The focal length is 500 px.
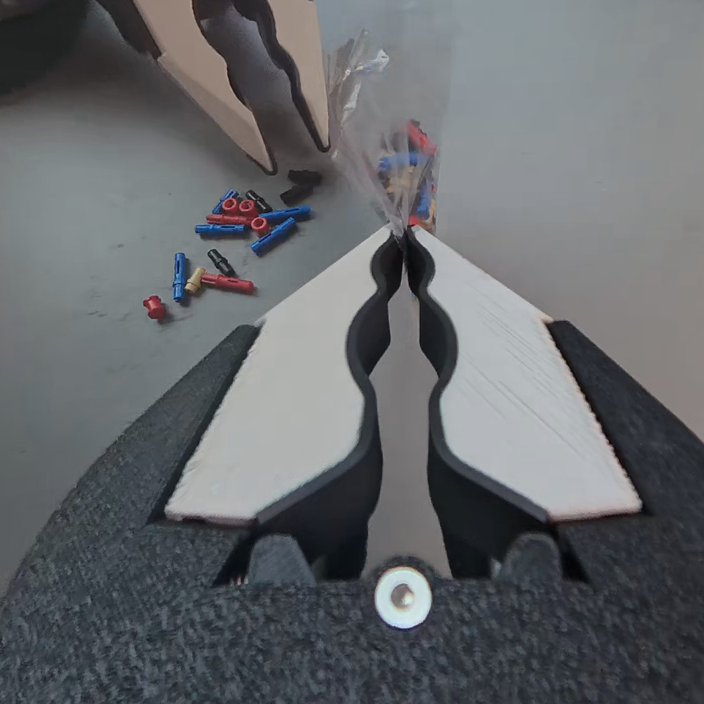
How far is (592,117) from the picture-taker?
0.224 m

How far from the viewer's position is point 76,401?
0.737 ft

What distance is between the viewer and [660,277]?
0.192 m

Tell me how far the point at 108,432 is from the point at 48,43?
252 millimetres

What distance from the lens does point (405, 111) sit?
0.130 metres

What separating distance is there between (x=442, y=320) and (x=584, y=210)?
15.4cm

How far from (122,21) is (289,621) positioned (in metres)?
0.228

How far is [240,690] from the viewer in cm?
5.2

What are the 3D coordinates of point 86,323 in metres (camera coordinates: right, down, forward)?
(-0.116, -0.017, 0.237)

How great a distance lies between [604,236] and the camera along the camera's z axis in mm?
203

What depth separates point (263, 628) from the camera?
55mm

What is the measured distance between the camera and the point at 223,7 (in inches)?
9.89

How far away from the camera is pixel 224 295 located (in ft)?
0.751

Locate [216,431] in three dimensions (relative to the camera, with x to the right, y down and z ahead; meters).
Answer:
(-0.019, 0.011, 0.080)

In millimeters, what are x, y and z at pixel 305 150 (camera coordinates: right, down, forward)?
(-23, -108, 249)
